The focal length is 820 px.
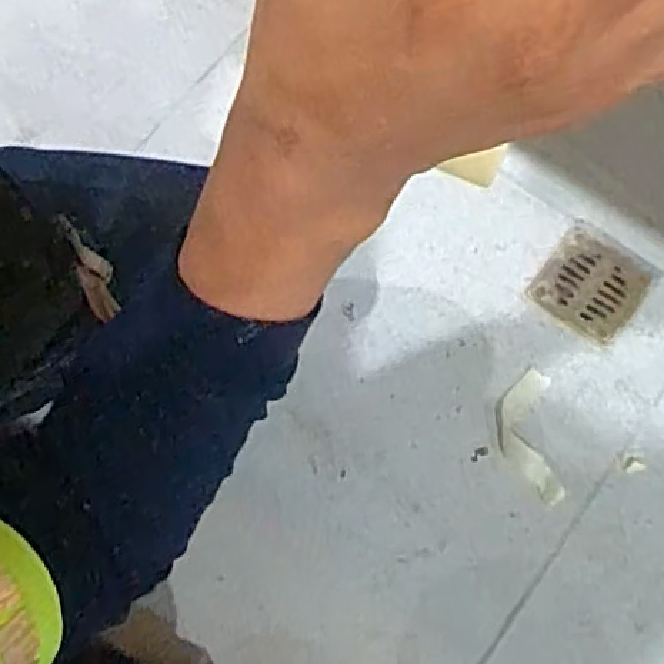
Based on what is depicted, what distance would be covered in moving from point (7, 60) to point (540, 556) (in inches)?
31.41

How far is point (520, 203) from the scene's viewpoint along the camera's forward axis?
87.4cm

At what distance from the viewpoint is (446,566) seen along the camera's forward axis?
77.1 centimetres

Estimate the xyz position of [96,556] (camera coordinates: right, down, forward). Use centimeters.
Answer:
(-10.3, 9.8, 36.5)

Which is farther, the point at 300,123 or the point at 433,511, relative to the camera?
the point at 433,511

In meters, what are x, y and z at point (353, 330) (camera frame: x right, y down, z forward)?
(0.022, -0.002, 0.843)

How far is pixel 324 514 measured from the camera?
0.792 m

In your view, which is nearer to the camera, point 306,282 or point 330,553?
point 306,282

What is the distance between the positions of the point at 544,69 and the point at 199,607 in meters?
0.676

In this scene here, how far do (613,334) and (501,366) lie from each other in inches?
4.63

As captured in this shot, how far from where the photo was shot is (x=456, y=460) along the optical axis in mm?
798

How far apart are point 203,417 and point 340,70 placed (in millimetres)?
222

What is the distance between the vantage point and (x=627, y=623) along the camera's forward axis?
75.5 centimetres

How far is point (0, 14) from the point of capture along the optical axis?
0.972m

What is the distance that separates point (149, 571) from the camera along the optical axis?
0.378 meters

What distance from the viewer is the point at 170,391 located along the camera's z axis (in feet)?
1.298

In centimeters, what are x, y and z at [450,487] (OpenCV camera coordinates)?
(11.3, 14.9, 78.9)

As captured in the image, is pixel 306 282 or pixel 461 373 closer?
pixel 306 282

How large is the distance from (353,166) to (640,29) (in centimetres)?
8.3

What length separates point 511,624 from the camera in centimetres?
75.4

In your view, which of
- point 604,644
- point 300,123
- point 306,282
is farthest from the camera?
point 604,644

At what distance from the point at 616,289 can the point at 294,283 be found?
63.9 cm

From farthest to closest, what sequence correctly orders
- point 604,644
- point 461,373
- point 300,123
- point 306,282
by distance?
1. point 461,373
2. point 604,644
3. point 306,282
4. point 300,123
